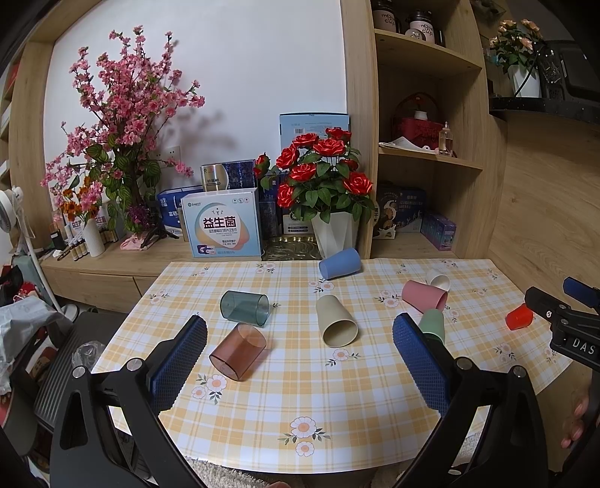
The 3D distance between the spot at <306, 184> and the spot at <378, 439> comes to 60 centimetres.
The straight-line distance between the spot at <460, 344> and the spot at <449, 394> is 48 centimetres.
Along the camera's viewing axis, the spot at <324, 112> is 78 centimetres out.
The distance between the lens and the spot at <449, 394> is 6 centimetres.
The spot at <138, 281> lies at a distance from the spot at <324, 112> of about 99 centimetres.
The camera is separated from the spot at <460, 344> by 39 centimetres.
Of the spot at <138, 281> and the spot at <378, 439>, the one in front from the camera's view is the spot at <378, 439>.
